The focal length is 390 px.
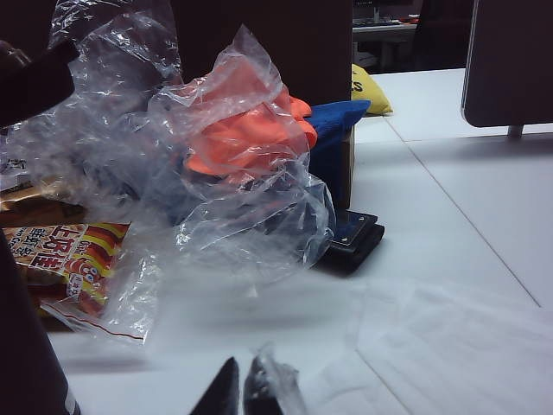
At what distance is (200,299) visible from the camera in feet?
1.215

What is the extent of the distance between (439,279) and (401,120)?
564mm

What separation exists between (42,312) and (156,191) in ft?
0.536

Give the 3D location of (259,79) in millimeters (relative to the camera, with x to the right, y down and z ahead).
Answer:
(-18, -107, 333)

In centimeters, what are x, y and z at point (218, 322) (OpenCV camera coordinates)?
(-5.5, 10.1, 34.2)

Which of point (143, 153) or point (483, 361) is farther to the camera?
point (143, 153)

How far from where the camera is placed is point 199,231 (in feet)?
1.122

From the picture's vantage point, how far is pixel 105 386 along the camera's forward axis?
29.0 centimetres

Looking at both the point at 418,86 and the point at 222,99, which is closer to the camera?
the point at 222,99

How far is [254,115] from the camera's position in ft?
1.216

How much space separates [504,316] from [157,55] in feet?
1.576

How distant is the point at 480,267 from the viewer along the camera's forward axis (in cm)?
38.8

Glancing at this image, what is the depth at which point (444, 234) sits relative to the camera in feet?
1.461

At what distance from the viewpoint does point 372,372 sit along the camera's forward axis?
285 millimetres

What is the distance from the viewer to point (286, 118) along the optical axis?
1.233ft

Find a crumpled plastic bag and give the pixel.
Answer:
(216, 164)

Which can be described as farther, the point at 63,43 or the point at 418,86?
the point at 418,86

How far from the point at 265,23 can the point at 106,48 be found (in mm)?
266
